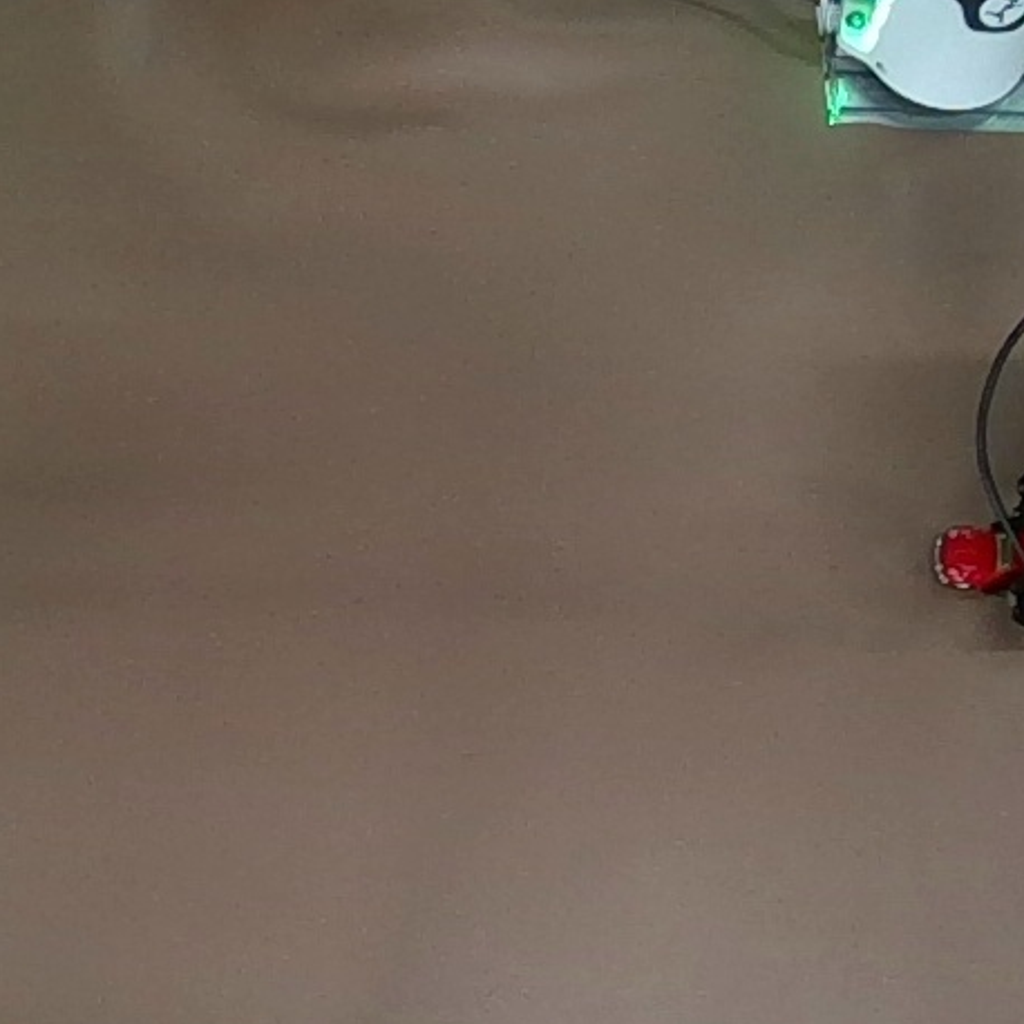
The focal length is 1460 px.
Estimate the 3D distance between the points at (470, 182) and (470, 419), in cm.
21.5
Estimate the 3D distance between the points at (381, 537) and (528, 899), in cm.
29.3
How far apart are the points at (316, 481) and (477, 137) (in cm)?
33.8
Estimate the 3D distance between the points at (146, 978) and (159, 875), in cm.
7.2
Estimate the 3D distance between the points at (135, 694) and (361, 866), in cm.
21.0
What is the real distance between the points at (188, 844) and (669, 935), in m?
0.347
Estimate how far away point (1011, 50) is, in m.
1.194
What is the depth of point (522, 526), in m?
1.127
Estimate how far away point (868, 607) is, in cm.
110.6
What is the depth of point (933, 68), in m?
1.212
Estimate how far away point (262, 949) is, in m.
1.028
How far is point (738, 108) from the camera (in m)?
1.244
